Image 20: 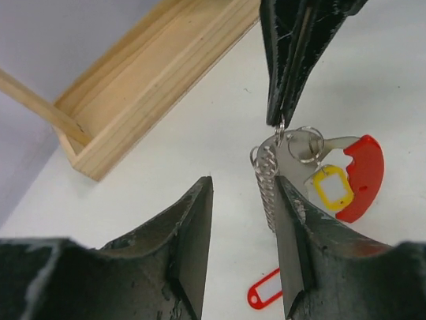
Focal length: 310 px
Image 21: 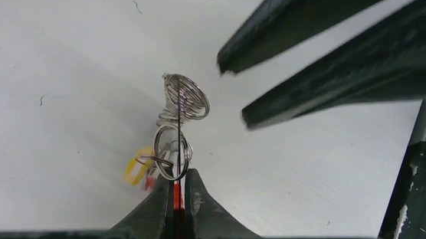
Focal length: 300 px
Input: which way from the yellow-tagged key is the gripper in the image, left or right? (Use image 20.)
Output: Left
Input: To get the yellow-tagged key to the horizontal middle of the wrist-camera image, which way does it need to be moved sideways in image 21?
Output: Right
